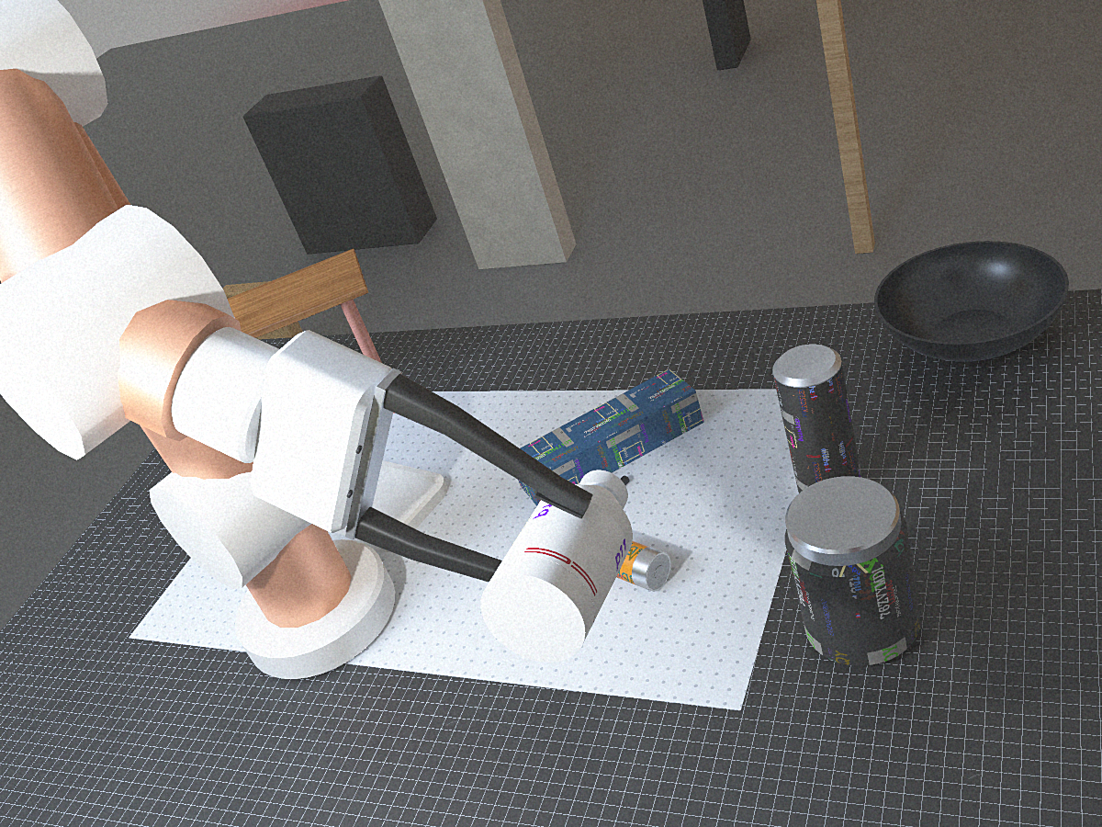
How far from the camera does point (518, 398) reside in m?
1.219

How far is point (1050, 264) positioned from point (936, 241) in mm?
1684

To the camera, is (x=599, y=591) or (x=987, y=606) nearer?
(x=599, y=591)

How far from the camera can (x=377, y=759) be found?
887 millimetres

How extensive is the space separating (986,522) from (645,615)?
27.4cm

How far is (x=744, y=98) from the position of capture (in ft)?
11.816

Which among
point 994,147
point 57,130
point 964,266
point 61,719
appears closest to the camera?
point 57,130

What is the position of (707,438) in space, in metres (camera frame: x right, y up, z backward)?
(0.145, -0.023, -1.078)

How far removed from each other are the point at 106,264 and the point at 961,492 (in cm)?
65.9

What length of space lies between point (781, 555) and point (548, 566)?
0.390m

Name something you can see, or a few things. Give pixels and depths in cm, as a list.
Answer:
- box (619, 430): 105.9 cm
- bowl (972, 300): 112.0 cm

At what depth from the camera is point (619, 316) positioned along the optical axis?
2.807 m

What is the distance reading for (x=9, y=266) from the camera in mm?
679

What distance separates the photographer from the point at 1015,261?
3.612ft

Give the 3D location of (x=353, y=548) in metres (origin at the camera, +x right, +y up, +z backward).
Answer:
(-0.177, -0.120, -1.042)

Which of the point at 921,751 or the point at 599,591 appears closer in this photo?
the point at 599,591

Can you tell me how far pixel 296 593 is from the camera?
0.958 metres

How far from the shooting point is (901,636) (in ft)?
2.662
